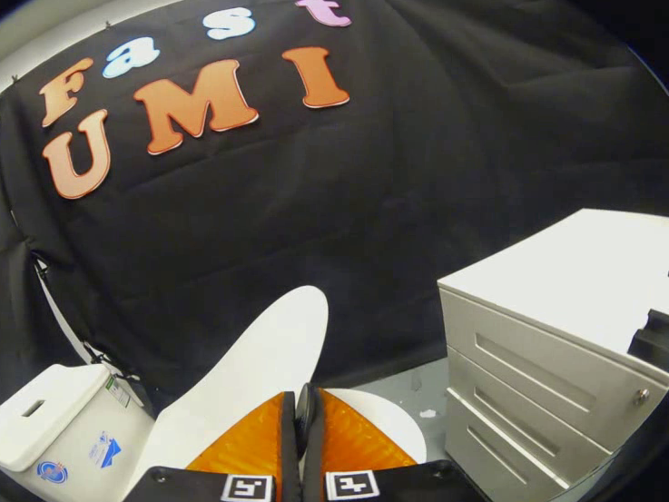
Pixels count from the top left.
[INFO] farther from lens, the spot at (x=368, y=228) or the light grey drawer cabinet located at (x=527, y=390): the spot at (x=368, y=228)
